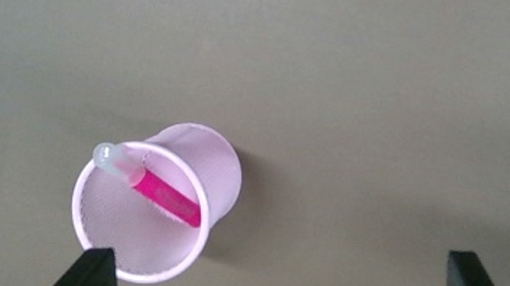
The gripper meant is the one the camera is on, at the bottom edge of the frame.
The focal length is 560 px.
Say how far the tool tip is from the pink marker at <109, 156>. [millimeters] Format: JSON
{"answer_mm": 200}
